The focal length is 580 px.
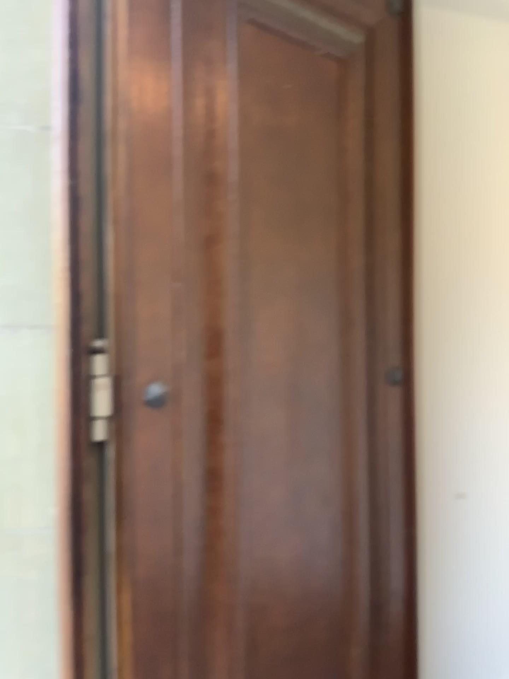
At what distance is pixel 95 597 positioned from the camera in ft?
4.46

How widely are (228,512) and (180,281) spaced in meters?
0.62

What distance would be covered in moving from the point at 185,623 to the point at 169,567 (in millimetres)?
160

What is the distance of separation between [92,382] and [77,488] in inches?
9.5

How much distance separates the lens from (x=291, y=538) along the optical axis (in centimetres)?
169

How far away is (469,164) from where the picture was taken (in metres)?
2.37

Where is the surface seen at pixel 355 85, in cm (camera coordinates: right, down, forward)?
(34, -81, 189)

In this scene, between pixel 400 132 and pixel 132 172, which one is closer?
pixel 132 172

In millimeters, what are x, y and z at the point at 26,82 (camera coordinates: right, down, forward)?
(-570, -627, 1444)

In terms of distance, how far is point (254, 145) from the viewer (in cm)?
160

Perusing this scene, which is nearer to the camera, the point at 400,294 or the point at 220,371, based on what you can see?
the point at 220,371

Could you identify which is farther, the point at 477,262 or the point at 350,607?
the point at 477,262

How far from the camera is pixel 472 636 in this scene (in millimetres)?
2359

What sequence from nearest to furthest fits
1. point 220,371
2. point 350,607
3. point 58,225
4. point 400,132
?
point 58,225 → point 220,371 → point 350,607 → point 400,132

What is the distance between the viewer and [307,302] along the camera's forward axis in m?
1.74

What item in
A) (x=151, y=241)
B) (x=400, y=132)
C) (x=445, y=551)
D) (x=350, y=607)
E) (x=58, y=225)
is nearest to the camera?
(x=58, y=225)

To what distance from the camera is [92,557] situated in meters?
1.39

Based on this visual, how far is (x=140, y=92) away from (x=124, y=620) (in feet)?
4.08

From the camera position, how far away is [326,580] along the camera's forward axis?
5.84 feet

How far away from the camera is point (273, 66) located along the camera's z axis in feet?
5.41

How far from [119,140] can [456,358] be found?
162 cm

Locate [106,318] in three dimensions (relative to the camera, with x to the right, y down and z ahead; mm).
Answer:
(-343, -32, 1339)

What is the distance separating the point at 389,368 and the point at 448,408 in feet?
1.67
